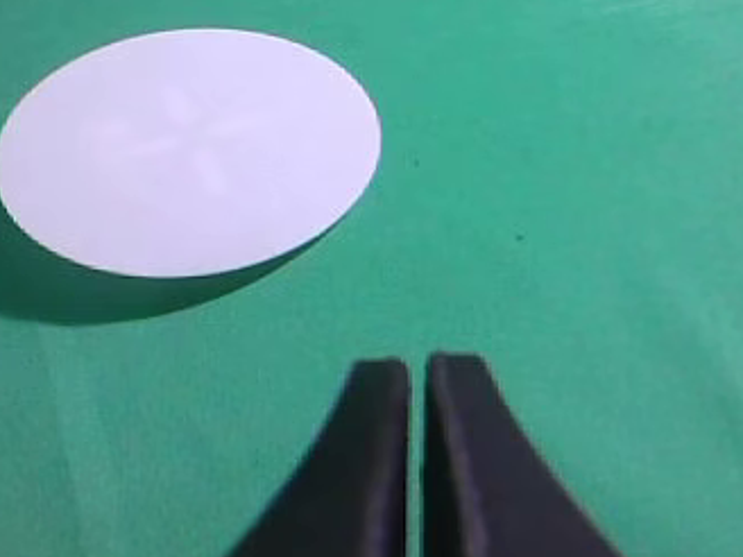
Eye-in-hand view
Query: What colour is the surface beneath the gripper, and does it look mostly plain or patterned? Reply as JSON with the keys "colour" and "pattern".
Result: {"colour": "green", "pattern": "mostly plain"}
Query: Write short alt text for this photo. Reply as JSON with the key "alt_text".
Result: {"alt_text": "A robot gripper's two dark fingers point towards a green surface, with a pale oval, plate-like object at the upper left."}
Query: How far must the arm move sideways so the gripper is aligned with the plate at (186,150) in millimetres?
Result: Left by 70 millimeters.
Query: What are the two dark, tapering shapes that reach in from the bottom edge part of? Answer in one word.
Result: Gripper
